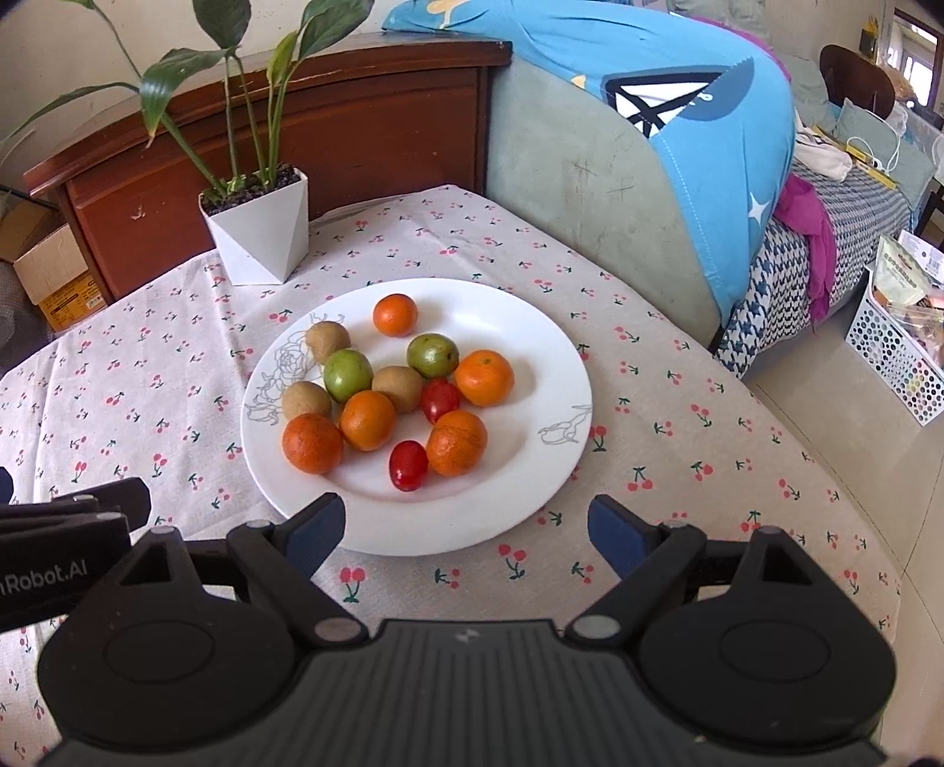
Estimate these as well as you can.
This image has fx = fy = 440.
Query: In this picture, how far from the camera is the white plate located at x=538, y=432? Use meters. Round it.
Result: 0.23m
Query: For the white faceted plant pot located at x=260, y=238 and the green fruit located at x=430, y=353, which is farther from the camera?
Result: The white faceted plant pot
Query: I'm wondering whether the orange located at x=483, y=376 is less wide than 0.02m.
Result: Nope
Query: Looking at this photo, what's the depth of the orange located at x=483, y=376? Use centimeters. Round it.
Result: 24cm
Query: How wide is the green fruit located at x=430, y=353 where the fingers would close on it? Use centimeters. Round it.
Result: 3cm
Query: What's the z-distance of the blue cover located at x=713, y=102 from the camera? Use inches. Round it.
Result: 9in
